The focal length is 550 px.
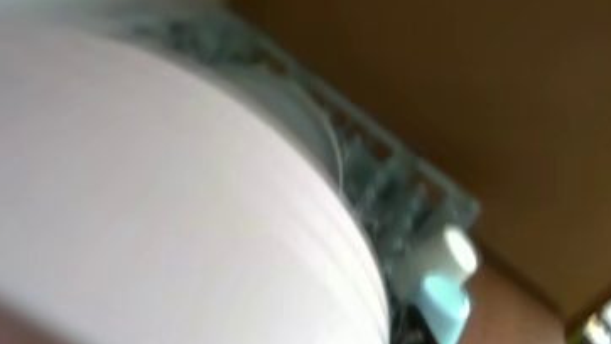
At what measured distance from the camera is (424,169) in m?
0.762

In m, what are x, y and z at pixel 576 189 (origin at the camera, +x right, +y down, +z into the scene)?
(0.406, 0.027, 0.778)

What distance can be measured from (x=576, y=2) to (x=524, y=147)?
0.222 metres

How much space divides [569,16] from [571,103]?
4.88 inches

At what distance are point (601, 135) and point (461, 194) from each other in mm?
219

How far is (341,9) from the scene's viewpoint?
33.14 inches

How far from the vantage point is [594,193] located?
0.767 metres

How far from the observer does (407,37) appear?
80.6 cm

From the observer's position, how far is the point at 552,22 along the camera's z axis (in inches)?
27.72

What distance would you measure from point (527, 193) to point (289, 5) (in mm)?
484

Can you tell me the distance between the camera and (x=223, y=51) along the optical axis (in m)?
0.790

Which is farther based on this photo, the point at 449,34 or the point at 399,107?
the point at 399,107

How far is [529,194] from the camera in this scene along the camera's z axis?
81.2 cm

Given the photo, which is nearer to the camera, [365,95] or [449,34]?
[449,34]

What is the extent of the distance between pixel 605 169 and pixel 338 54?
0.442m

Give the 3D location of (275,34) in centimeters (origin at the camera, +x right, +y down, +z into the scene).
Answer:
(-4.7, -23.1, 92.1)

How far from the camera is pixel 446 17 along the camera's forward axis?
76.8 cm

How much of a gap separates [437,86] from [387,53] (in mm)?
94

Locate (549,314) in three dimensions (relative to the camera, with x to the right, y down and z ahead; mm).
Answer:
(377, 221, 818)

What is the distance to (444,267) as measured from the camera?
1.949 ft
